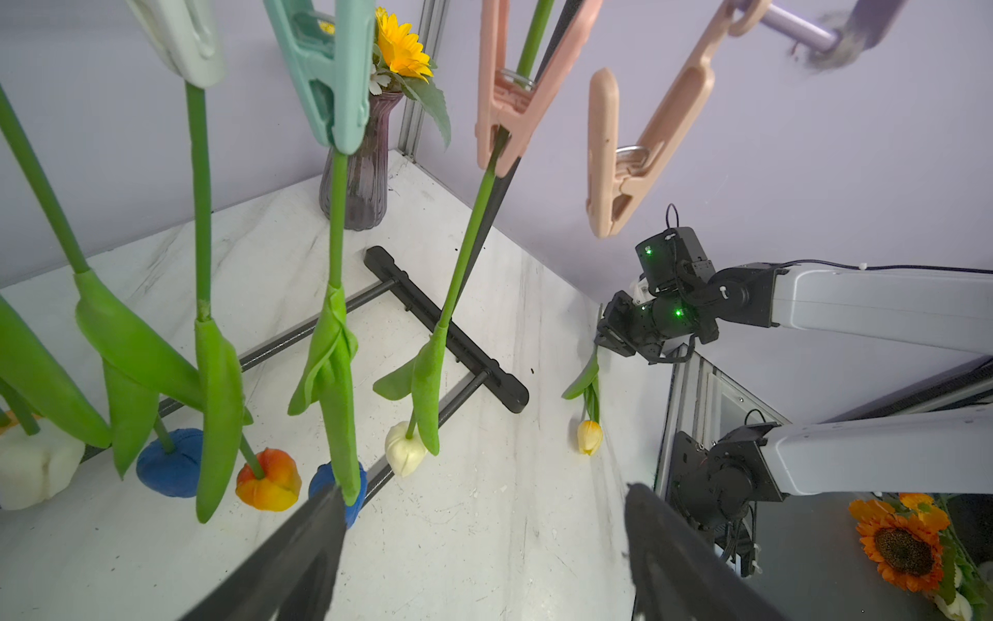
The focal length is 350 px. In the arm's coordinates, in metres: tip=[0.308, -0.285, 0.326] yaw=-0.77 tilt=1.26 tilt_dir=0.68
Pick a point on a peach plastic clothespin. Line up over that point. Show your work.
Peach plastic clothespin: at (626, 169)
Going straight down, the gripper lands at: (367, 614)
Error right in the picture ≈ 0.027 m
Error up in the picture ≈ 0.083 m
Picture right, in the arm's axes = (cos(yaw), sin(yaw)) = (cos(-0.77), sin(-0.77)) = (0.718, -0.696)
Picture up, in the arm's axes = (-sin(yaw), cos(yaw)) = (0.696, 0.718)
Move = error right × picture right + error up × picture up = 0.027 × (0.718, -0.696) + 0.083 × (0.696, 0.718) = (0.077, 0.041) m
New position = tip + move = (0.308, -0.285) + (0.077, 0.041) = (0.385, -0.244) m
Distance to move = √(0.077² + 0.041²) = 0.087 m
Lined up before the move (within 0.02 m)? 0.087 ≥ 0.02, so no
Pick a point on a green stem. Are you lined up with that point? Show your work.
Green stem: at (194, 93)
Going straight down, the gripper lands at: (367, 614)
Error right in the picture ≈ -0.110 m
Error up in the picture ≈ 0.090 m
Picture right, in the arm's axes = (cos(yaw), sin(yaw)) = (cos(-0.77), sin(-0.77)) = (0.718, -0.696)
Picture up, in the arm's axes = (-sin(yaw), cos(yaw)) = (0.696, 0.718)
Move = error right × picture right + error up × picture up = -0.110 × (0.718, -0.696) + 0.090 × (0.696, 0.718) = (-0.016, 0.141) m
New position = tip + move = (0.308, -0.285) + (-0.016, 0.141) = (0.292, -0.144) m
Distance to move = √((-0.016)² + 0.141²) = 0.142 m
Lined up (within 0.02 m)? 0.142 ≥ 0.02, so no
